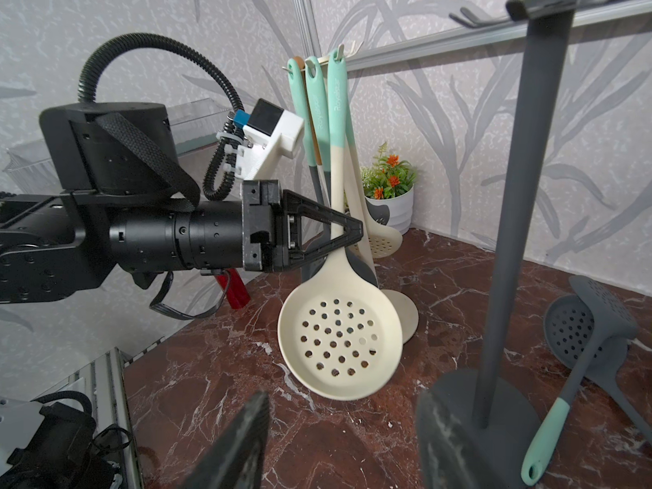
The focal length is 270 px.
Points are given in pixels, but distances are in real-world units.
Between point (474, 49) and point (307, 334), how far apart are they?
1.777ft

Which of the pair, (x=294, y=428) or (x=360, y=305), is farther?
(x=294, y=428)

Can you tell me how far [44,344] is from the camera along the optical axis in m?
0.581

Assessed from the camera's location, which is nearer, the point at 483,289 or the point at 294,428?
the point at 294,428

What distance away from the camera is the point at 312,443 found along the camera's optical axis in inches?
15.10

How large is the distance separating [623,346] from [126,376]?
2.771ft

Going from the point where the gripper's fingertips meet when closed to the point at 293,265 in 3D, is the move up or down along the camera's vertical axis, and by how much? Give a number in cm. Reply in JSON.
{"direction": "up", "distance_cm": 3.4}

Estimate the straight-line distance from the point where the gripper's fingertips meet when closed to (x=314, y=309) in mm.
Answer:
148

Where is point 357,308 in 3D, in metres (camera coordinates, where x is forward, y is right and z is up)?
(0.247, 0.029, -0.054)

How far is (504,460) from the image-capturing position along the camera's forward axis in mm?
310

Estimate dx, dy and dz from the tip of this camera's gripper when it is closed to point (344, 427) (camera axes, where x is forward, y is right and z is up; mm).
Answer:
(293, 22, -191)

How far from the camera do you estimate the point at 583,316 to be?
0.381 metres

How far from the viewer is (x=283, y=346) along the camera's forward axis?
0.696 ft

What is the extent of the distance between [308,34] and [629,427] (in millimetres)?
919

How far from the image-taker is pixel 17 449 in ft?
1.014

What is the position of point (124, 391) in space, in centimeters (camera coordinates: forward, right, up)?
(54.9, -38.6, -26.5)

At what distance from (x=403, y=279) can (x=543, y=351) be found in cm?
26.4

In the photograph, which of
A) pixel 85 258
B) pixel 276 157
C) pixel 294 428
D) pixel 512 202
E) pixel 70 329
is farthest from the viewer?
pixel 70 329

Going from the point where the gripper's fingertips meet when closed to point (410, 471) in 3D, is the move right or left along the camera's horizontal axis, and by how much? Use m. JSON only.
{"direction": "right", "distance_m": 0.098}

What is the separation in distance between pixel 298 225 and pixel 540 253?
0.561 metres

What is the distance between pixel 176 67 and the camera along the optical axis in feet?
1.947

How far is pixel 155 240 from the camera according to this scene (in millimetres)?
224

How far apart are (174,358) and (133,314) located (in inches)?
6.84

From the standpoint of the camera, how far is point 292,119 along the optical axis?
0.255 m

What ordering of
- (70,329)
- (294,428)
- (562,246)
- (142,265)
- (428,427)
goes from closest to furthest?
(428,427) → (142,265) → (294,428) → (562,246) → (70,329)

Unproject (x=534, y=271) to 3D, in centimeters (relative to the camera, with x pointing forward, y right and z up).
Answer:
(51.8, 40.9, -4.9)

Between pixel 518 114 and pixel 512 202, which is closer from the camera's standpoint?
pixel 518 114
